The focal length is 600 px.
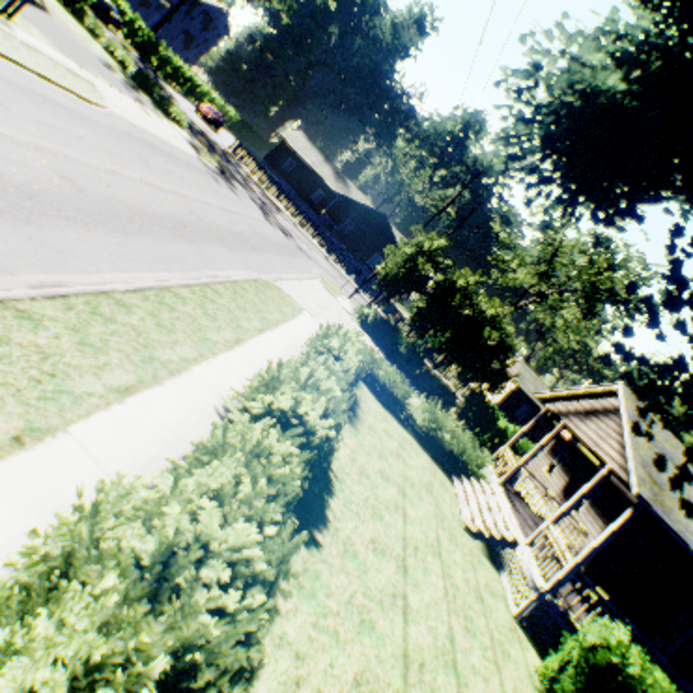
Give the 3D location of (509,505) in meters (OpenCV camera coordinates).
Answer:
(5.66, 5.34, 21.53)

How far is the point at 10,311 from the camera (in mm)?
7793

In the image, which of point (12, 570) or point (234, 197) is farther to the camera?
point (234, 197)

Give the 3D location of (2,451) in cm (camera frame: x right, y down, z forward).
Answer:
(-332, 96, 607)

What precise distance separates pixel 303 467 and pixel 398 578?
3.58m

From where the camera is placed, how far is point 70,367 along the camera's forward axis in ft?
26.2

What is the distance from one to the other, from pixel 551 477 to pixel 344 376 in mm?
20108

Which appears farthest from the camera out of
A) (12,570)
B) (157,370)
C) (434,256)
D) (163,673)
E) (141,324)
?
(434,256)

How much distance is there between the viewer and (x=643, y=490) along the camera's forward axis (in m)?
15.1

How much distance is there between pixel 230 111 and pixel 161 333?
6762 centimetres

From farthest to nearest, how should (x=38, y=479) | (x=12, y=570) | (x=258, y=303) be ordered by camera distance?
(x=258, y=303) > (x=38, y=479) > (x=12, y=570)

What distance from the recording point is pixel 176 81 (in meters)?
56.7

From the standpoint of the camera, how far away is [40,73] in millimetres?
17971

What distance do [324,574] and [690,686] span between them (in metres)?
12.0

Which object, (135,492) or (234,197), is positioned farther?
(234,197)

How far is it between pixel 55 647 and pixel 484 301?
3380cm

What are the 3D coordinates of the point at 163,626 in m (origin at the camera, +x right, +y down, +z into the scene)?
(-1.17, 1.76, 4.16)

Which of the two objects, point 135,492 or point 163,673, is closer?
point 163,673

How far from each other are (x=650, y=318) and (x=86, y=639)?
23.2 feet

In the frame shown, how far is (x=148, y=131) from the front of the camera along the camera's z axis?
26.2 meters

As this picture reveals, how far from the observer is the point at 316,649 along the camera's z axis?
820 cm

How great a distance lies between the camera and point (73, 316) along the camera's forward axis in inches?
354

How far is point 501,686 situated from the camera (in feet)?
40.2
